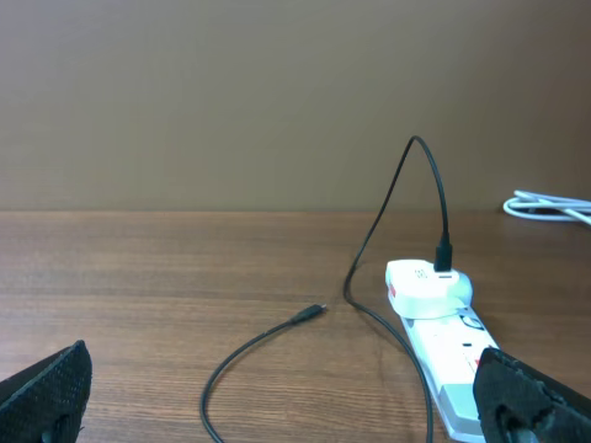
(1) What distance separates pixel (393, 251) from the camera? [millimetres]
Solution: 515 millimetres
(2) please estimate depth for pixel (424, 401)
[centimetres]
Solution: 30.8 centimetres
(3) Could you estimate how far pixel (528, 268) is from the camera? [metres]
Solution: 0.474 metres
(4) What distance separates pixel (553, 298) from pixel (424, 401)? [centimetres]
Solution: 21.3 centimetres
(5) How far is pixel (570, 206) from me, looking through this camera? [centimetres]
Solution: 58.0 centimetres
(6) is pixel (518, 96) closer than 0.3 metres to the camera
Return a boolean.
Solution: False
